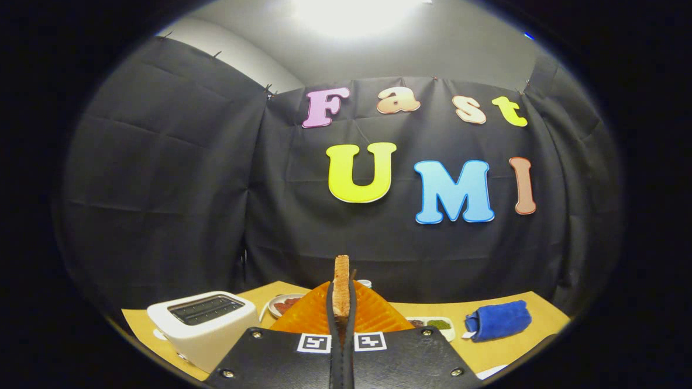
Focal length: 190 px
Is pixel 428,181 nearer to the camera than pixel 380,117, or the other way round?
Pixel 428,181.
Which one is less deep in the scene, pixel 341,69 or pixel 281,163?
Pixel 281,163.
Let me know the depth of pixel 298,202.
Roughly 31.3 inches.
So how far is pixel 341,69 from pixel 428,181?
Roughly 64.2 inches.
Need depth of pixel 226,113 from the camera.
Roughly 27.7 inches.
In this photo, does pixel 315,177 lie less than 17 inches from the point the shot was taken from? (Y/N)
N.
